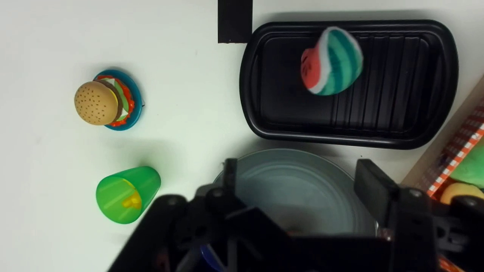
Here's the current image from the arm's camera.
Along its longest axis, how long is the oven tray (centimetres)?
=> 26.1cm
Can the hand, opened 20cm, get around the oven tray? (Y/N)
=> Y
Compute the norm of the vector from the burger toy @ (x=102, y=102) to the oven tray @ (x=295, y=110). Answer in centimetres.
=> 27.9cm
